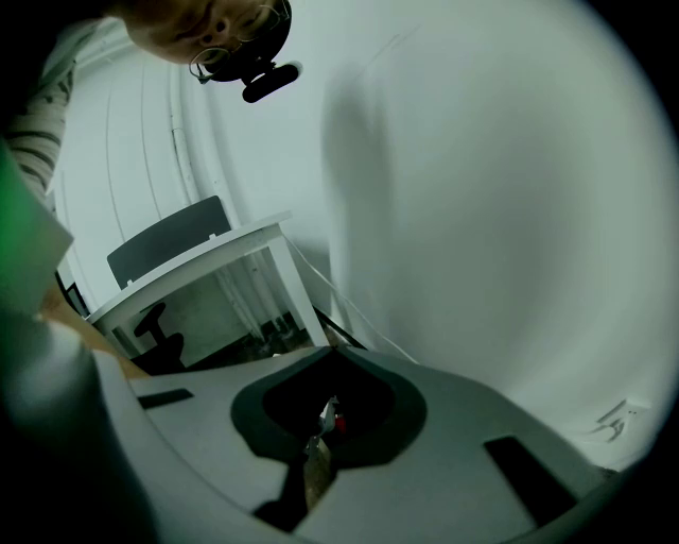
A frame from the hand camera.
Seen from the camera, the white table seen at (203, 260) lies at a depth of 33 cm.
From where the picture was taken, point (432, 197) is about 22 cm away.
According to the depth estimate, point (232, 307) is 91 cm from the camera.
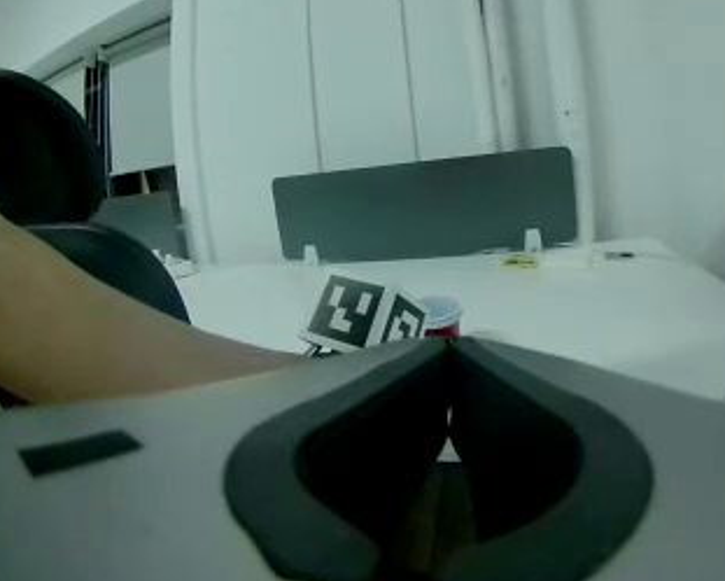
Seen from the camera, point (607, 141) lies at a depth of 72 cm.
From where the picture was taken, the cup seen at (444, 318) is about 42 cm away.
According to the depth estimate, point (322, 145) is 99 cm from the camera.
